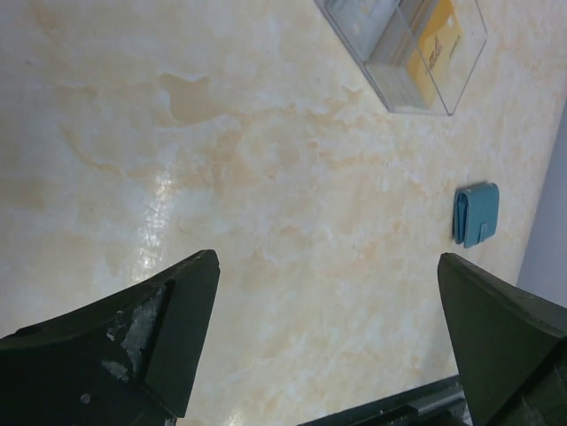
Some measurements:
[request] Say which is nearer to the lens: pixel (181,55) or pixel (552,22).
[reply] pixel (181,55)
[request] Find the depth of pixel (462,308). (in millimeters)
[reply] approx. 115 mm
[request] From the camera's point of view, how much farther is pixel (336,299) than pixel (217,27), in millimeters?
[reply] approx. 127 mm
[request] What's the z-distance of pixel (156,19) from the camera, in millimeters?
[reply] approx. 213 mm
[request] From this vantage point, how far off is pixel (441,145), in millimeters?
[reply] approx. 436 mm
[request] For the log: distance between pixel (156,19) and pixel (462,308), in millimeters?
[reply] approx. 207 mm
